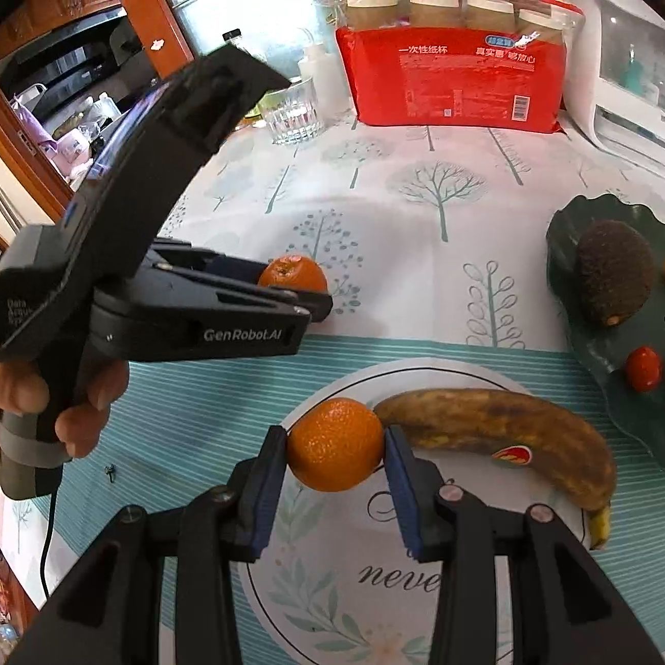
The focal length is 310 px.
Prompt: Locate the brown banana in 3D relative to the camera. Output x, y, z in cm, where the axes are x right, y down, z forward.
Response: 7.1, 3.3, 12.5

